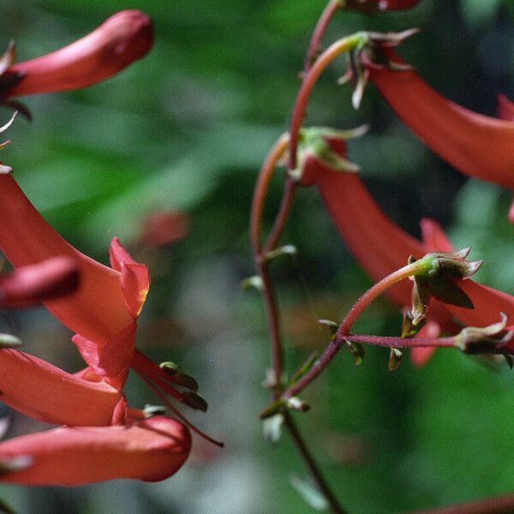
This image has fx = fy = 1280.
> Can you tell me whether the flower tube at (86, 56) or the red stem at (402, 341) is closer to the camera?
the red stem
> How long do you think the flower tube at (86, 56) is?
29 mm
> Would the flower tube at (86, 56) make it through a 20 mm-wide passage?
yes
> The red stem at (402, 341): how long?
18 mm
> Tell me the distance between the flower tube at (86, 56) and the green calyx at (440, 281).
75 mm
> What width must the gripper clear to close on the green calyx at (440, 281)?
13 mm
